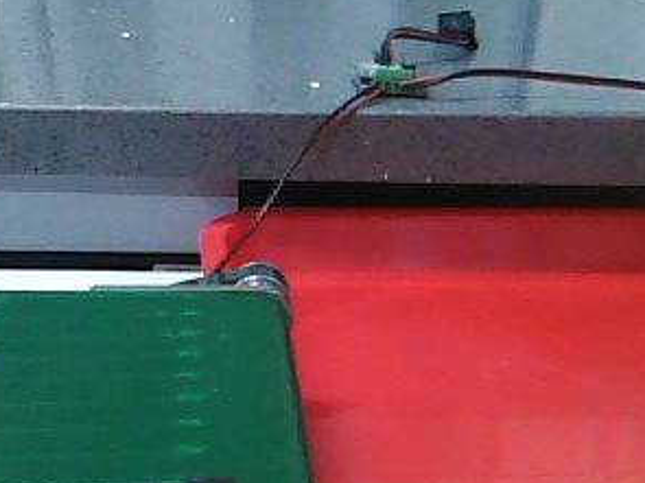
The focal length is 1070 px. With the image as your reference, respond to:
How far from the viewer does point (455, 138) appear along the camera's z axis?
57.2 centimetres

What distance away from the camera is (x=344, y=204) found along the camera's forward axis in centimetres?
60.1

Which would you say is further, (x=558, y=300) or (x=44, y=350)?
(x=558, y=300)

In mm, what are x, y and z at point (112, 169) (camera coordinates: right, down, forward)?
(-110, -38, 558)

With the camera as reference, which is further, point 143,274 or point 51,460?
point 143,274

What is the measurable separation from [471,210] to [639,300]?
3.83 inches

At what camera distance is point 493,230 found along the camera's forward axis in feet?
1.979

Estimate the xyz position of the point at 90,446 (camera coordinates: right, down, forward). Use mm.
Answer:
(-71, 63, 323)

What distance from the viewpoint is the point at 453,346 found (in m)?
0.535

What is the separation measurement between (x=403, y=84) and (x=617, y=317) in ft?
0.531

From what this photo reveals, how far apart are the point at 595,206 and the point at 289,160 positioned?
17.2 cm

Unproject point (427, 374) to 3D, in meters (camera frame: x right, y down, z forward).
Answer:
(0.048, 0.062, 0.509)

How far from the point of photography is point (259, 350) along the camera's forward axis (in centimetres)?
38.3

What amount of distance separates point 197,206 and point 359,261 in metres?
0.094

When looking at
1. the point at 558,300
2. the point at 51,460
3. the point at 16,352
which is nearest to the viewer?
the point at 51,460

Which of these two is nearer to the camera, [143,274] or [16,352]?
[16,352]

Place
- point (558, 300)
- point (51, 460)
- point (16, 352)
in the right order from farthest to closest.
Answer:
1. point (558, 300)
2. point (16, 352)
3. point (51, 460)

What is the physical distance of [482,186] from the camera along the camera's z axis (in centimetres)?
60.9

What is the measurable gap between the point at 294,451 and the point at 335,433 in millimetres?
131

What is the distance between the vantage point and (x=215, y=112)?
0.553 metres

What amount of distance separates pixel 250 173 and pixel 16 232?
0.139 m

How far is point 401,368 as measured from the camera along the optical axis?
0.514m

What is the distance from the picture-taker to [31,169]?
55.3cm
